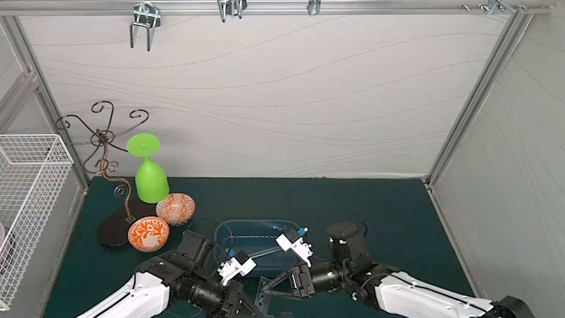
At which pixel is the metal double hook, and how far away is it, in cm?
(146, 14), 79.5 cm
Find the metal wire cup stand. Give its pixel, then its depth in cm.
(114, 229), 107.4 cm
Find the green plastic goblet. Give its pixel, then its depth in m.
(151, 184), 0.909 m
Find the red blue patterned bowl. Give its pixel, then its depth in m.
(178, 209), 1.145 m
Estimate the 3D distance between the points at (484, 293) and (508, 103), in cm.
51.1
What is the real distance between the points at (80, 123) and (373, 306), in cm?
79.0
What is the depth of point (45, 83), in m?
0.975
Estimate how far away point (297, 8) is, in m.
0.806
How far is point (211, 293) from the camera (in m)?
0.698
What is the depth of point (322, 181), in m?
1.265
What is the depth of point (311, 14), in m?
0.802
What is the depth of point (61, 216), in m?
1.177
